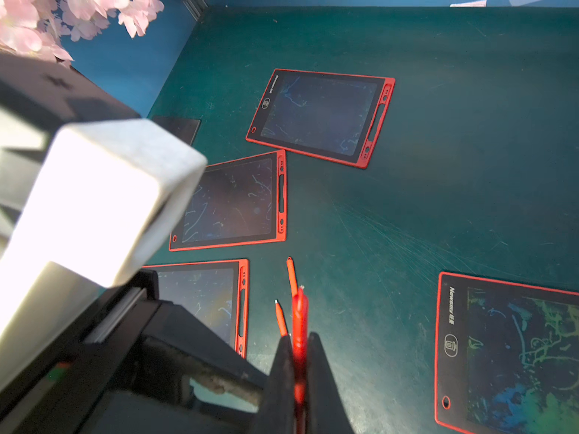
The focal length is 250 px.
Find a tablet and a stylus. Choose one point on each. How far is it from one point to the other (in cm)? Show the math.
Tablet: at (320, 114), depth ~ 41.8 cm
Stylus: at (280, 311), depth ~ 35.0 cm
Difference in the image plane ~ 28.7 cm
Depth difference = 41.8 - 35.0 = 6.8 cm
Distance = sqrt(difference in the image plane**2 + depth difference**2) = sqrt(28.7**2 + 6.8**2) = 29.5 cm
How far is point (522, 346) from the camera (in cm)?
25.7
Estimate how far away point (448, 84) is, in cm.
36.0
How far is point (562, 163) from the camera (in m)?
0.289
